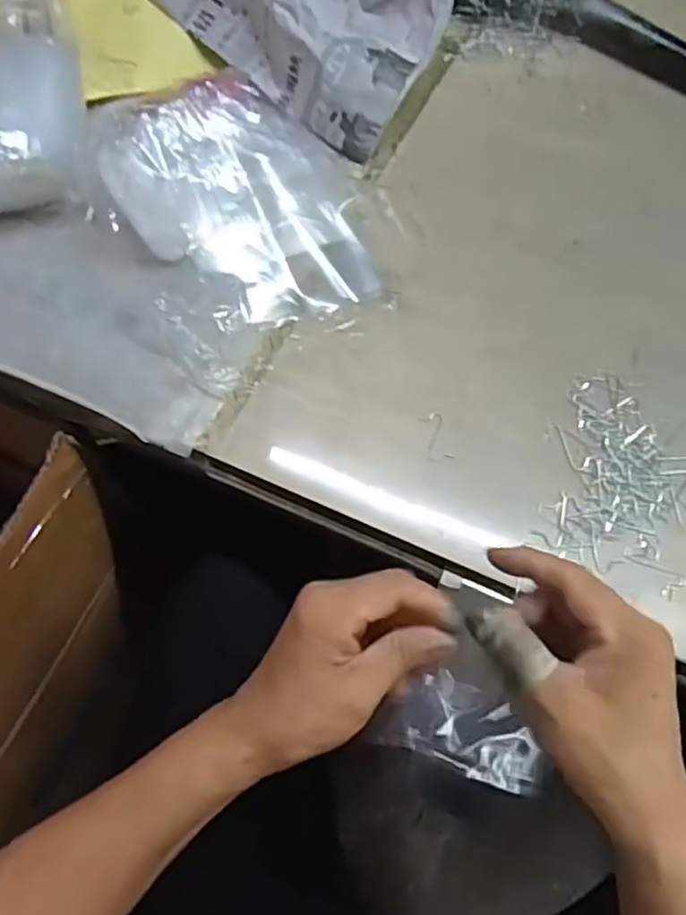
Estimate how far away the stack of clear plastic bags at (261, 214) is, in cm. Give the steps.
Endpoints: (105, 105), (251, 374)
Real span: about 23.4 cm
Span in the image = sqrt((251 - 105)^2 + (374 - 105)^2) = 306 px
Focal length: about 670 px
Depth = focal length * real span / span in the image = 670 * 23.4 / 306 = 51.2 cm
